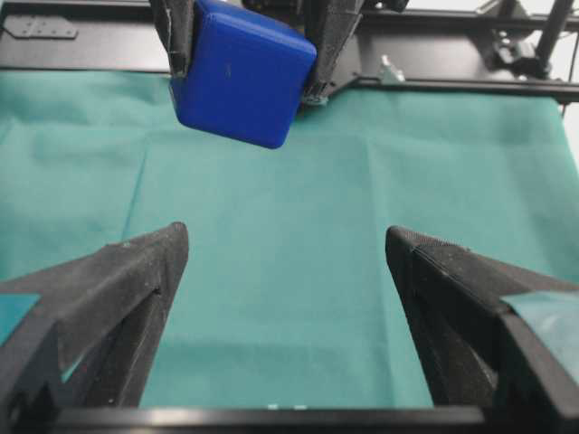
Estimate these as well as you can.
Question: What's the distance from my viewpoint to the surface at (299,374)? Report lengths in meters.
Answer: 0.450 m

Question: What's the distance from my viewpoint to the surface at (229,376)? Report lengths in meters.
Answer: 0.447 m

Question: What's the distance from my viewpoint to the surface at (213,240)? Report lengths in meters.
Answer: 0.534 m

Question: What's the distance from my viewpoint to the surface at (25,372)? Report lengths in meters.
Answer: 0.083 m

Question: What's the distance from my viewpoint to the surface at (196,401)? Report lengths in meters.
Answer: 0.433 m

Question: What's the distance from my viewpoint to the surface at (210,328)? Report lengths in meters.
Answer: 0.474 m

